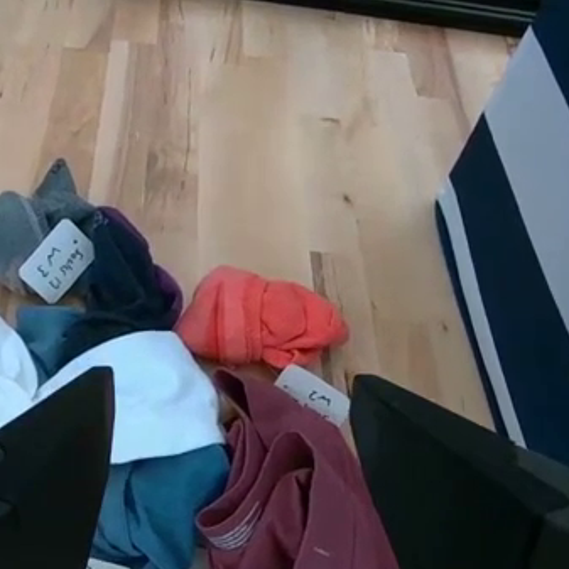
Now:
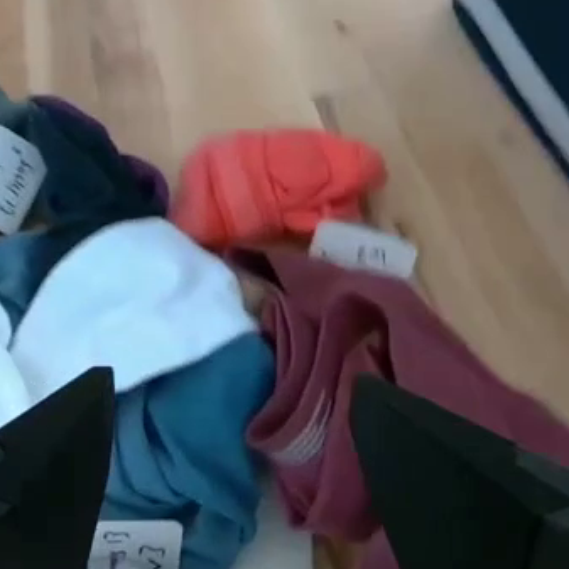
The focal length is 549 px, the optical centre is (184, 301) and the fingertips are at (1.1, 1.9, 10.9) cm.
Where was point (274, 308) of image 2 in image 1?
[239, 429]
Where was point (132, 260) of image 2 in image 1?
[146, 363]
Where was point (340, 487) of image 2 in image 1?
out of view
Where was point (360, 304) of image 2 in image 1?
[299, 444]
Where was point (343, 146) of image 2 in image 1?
[321, 308]
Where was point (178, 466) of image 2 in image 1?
[142, 528]
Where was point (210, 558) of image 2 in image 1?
out of view
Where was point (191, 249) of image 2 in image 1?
[190, 365]
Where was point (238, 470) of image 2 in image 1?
[184, 541]
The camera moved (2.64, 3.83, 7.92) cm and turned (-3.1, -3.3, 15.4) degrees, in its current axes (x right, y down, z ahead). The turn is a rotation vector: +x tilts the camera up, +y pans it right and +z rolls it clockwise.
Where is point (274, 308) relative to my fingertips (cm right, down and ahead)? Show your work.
In image 1: (239, 429)
Lens distortion: small
Without the rotation = (239, 429) rotated by (3.1, 3.3, -15.4) degrees = (298, 376)
Parallax in y = 376 - 308 = 68 px
Pixels from centre = 376 - 301 = 75 px
Depth = (focal length * move down - pixels from centre * move ahead) / parallax = (549 * 3.83 - 75 * 7.92) / 68 = (2102.67 - 594) / 68 = 1508.67 / 68 = 22.2 cm
Right of the camera = (x - centre x) * depth / focal length = (274 - 184) * 22.2 / 549 = 3.6 cm
Down from the camera = (y - centre y) * depth / focal length = (308 - 301) * 22.2 / 549 = 0.3 cm
Offset = (right, down, depth) - fingertips = (3.6, 0.3, 22.2) - (1.1, 1.9, 10.9) = (2.5, -1.6, 11.3) cm
Between the fingers? no
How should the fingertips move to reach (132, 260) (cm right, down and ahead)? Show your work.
In image 1: (146, 363)
Lens distortion: small
Without the rotation = (146, 363) rotated by (3.1, 3.3, -15.4) degrees = (191, 337)
Parallax in y = 337 - 260 = 77 px
Pixels from centre = 337 - 301 = 36 px
Depth = (focal length * move down - pixels from centre * move ahead) / parallax = (549 * 3.83 - 36 * 7.92) / 77 = (2102.67 - 285.12) / 77 = 1817.55 / 77 = 23.6 cm
Right of the camera = (x - centre x) * depth / focal length = (132 - 184) * 23.6 / 549 = -2.2 cm
Down from the camera = (y - centre y) * depth / focal length = (260 - 301) * 23.6 / 549 = -1.8 cm
Offset = (right, down, depth) - fingertips = (-2.2, -1.8, 23.6) - (1.1, 1.9, 10.9) = (-3.3, -3.7, 12.7) cm
Between the fingers? no
